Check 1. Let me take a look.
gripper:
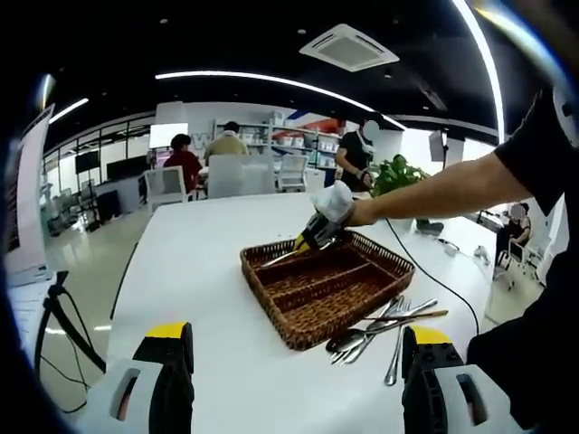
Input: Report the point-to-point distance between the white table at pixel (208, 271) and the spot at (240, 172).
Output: around 0.958 meters
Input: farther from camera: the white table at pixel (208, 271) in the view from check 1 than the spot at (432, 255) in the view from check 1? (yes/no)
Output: no
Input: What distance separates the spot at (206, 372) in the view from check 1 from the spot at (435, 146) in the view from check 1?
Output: around 2.484 meters
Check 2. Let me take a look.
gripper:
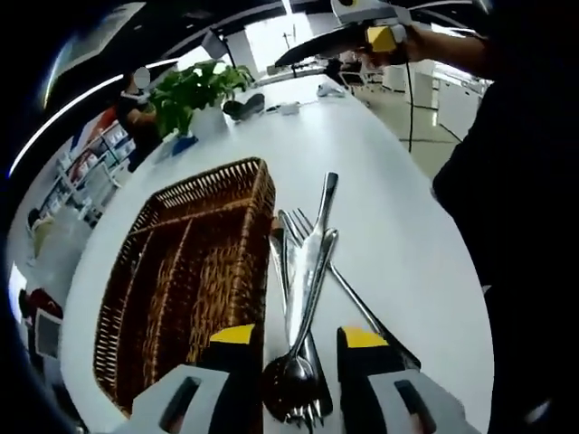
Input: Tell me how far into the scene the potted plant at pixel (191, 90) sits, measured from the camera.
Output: around 0.388 meters
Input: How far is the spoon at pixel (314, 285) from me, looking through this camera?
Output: around 0.175 meters
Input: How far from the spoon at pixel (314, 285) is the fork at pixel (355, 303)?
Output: around 0.042 meters
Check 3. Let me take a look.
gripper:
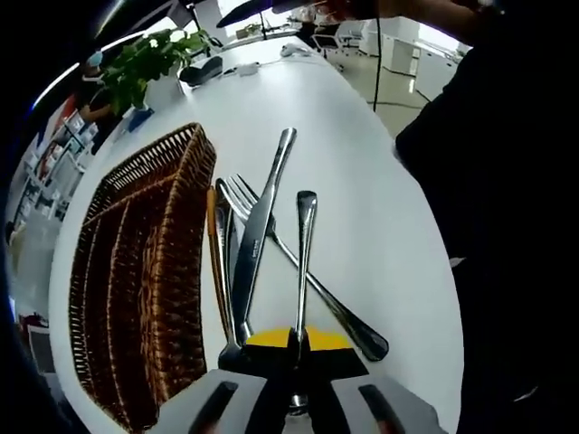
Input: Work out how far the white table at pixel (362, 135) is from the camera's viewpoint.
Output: around 0.210 meters
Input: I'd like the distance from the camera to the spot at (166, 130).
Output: around 0.302 meters
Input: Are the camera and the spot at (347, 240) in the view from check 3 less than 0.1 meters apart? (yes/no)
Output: no
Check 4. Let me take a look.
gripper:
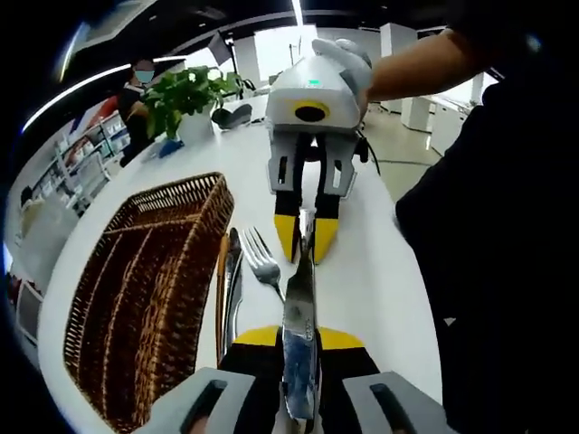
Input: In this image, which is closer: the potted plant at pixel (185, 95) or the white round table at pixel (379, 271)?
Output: the white round table
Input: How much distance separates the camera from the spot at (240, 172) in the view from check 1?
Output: around 1.199 meters
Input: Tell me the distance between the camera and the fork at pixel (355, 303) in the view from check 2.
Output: around 0.158 meters
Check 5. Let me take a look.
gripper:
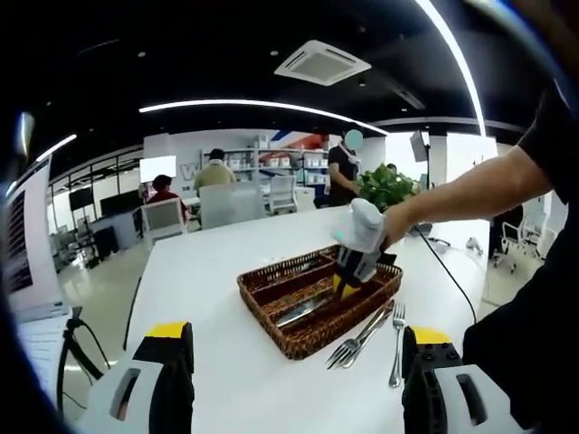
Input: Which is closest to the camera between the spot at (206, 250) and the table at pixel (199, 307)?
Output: the table at pixel (199, 307)
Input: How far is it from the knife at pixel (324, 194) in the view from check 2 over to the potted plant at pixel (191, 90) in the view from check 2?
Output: around 0.545 meters
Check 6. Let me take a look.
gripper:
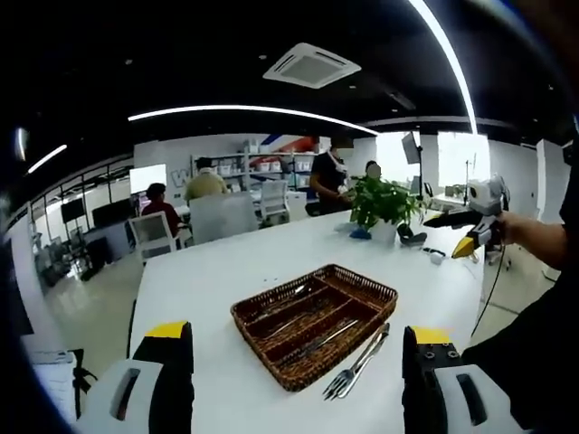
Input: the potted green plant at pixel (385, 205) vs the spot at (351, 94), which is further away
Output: the spot at (351, 94)
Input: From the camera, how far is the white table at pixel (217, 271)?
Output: around 0.699 meters
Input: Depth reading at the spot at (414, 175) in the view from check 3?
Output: around 0.177 meters
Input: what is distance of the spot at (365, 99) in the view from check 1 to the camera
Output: around 3.381 meters
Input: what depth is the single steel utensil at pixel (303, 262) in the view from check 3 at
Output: around 0.148 meters
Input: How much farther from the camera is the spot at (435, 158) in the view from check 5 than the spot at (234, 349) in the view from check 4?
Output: 3.737 meters
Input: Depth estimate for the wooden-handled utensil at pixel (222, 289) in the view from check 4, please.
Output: around 0.179 meters
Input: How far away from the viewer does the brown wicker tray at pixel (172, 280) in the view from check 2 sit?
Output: around 0.154 meters
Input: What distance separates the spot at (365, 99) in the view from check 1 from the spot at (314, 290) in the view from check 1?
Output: around 4.604 meters
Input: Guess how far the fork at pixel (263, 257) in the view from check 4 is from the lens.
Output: around 0.207 meters
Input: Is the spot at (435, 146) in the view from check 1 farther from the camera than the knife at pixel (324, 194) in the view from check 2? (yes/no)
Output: yes
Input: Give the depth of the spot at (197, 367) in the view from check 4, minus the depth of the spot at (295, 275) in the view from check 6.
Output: -0.534 meters
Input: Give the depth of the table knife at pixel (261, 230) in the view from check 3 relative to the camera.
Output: around 0.160 meters
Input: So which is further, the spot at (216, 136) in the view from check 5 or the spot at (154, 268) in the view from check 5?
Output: the spot at (216, 136) in the view from check 5
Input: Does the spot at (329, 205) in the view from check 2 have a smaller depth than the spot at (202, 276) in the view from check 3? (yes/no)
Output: no
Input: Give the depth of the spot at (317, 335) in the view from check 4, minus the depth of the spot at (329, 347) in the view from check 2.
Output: -0.045 meters
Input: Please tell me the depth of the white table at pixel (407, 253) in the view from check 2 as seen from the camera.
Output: around 0.173 meters
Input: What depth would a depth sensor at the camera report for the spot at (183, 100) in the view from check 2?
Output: around 0.397 meters
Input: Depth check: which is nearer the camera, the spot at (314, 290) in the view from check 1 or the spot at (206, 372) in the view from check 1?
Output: the spot at (206, 372) in the view from check 1
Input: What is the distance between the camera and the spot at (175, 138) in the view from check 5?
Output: around 3.311 meters
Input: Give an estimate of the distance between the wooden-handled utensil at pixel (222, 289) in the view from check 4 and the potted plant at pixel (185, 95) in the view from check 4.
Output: around 0.597 meters
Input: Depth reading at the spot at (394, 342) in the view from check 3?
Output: around 0.117 meters
